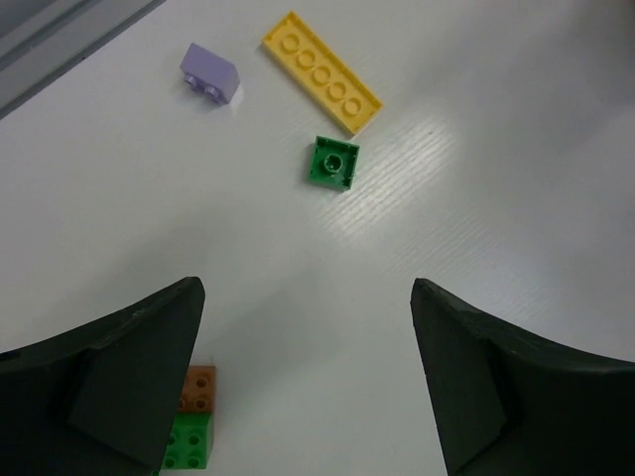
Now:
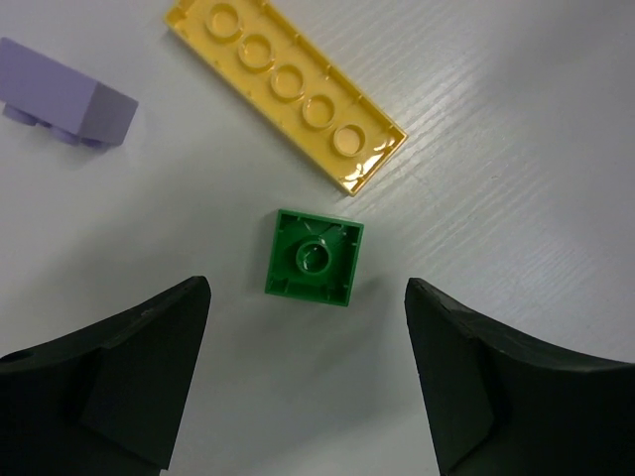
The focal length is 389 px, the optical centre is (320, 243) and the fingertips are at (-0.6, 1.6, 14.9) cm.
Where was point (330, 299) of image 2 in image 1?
[342, 184]
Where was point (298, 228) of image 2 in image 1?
[326, 148]
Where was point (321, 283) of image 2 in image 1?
[337, 177]
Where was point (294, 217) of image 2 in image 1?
[324, 140]
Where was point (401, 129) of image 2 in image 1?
[380, 101]
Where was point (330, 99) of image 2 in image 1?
[344, 85]
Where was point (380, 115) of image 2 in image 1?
[369, 94]
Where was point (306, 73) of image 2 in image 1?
[331, 71]
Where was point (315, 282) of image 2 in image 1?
[333, 176]
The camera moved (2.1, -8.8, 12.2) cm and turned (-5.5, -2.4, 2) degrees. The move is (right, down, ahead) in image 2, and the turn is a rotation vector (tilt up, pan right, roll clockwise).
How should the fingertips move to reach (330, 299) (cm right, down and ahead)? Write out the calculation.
In image 1: (342, 184)
Lens distortion: small
Without the rotation = (342, 184) rotated by (5.5, 2.4, -2) degrees = (356, 144)
Shift in y = 144 - 299 = -155 px
Pixels from centre = 144 - 243 = -99 px
Depth = (focal length * move down - pixels from centre * move ahead) / shift = (389 * (-8.8) - (-99) * 12.2) / (-155) = (-3423.2 - (-1207.8)) / (-155) = -2215.4 / (-155) = 14.3 cm
Right of the camera = (x - centre x) * depth / focal length = (330 - 320) * 14.3 / 389 = 0.4 cm
Down from the camera = (y - centre y) * depth / focal length = (299 - 243) * 14.3 / 389 = 2.1 cm
From the fingertips = (right, down, depth) - fingertips = (0.4, 2.1, 14.3) - (-0.6, 1.6, 14.9) = (1.0, 0.5, -0.6) cm
Between the fingers? yes
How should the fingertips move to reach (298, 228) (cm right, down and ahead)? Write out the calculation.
In image 1: (326, 148)
Lens distortion: small
Without the rotation = (326, 148) rotated by (5.5, 2.4, -2) degrees = (339, 107)
Shift in y = 107 - 228 = -121 px
Pixels from centre = 107 - 243 = -136 px
Depth = (focal length * move down - pixels from centre * move ahead) / shift = (389 * (-8.8) - (-136) * 12.2) / (-121) = (-3423.2 - (-1659.2)) / (-121) = -1764 / (-121) = 14.6 cm
Right of the camera = (x - centre x) * depth / focal length = (298 - 320) * 14.6 / 389 = -0.8 cm
Down from the camera = (y - centre y) * depth / focal length = (228 - 243) * 14.6 / 389 = -0.6 cm
From the fingertips = (right, down, depth) - fingertips = (-0.8, -0.6, 14.6) - (-0.6, 1.6, 14.9) = (-0.2, -2.2, -0.3) cm
Between the fingers? maybe
